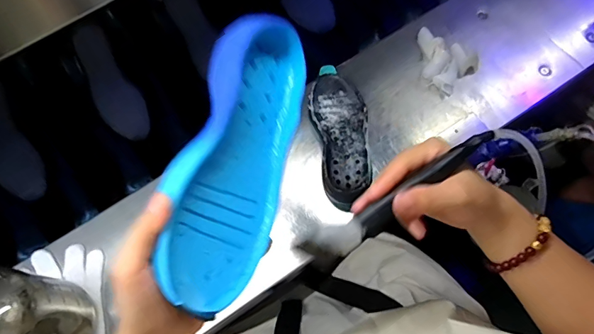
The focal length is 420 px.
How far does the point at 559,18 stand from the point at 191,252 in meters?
0.736

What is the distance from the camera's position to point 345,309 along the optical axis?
0.548m

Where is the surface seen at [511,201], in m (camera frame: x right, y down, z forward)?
(0.176, 0.028, 0.342)

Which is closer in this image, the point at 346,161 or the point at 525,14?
the point at 346,161

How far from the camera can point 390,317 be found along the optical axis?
38.8 centimetres

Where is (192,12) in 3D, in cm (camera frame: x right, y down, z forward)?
(-18.3, -27.1, 74.3)

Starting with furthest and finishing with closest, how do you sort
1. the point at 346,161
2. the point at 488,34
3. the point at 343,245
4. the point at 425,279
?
1. the point at 488,34
2. the point at 346,161
3. the point at 425,279
4. the point at 343,245

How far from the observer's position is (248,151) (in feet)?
1.121

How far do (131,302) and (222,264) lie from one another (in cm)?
6.6

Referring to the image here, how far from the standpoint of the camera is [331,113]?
25.75 inches

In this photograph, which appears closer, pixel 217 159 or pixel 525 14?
pixel 217 159

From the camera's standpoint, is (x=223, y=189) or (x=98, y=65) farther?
(x=98, y=65)

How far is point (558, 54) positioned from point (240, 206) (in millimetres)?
627

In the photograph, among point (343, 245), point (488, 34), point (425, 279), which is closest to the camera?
point (343, 245)

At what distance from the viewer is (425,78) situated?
675mm

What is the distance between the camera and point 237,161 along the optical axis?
33.5 cm

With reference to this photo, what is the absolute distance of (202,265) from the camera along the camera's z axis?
294 millimetres

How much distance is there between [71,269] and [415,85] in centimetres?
58.9

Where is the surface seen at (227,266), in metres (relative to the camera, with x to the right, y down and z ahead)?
(-0.050, 0.073, 0.309)

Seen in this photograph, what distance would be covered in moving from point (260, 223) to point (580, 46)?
663 mm

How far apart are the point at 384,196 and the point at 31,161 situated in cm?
66.0

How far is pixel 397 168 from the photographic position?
30.5 centimetres

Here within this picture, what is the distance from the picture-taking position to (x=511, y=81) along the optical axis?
0.670 metres
